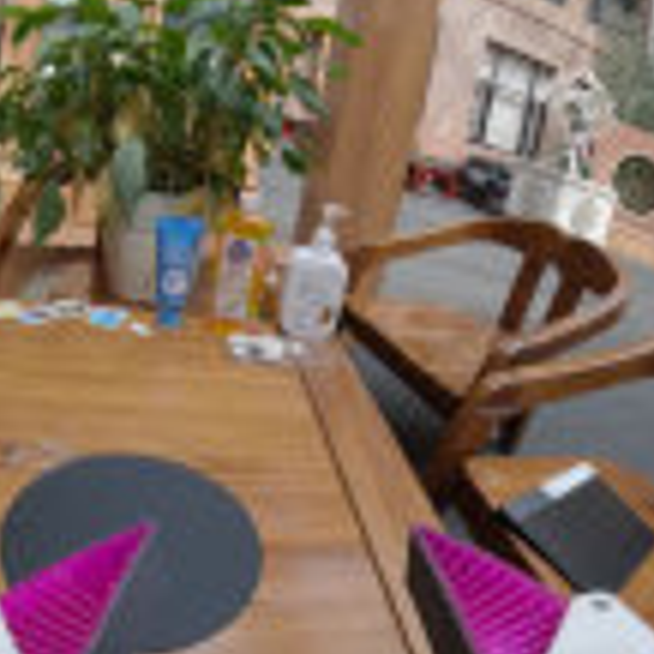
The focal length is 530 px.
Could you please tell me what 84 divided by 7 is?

84 divided by 7 is 12.

Give me the range from the camera to the point @ x=153, y=81. (Unit: millimetres) Leave out the unit.

1011

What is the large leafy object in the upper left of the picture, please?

It is a green plant in a light-coloured pot.

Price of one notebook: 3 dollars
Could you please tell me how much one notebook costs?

One notebook costs 3 dollars.

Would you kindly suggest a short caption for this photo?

Wooden table and chairs with assorted items

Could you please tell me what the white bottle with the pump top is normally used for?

Dispensing liquid such as soap or lotion

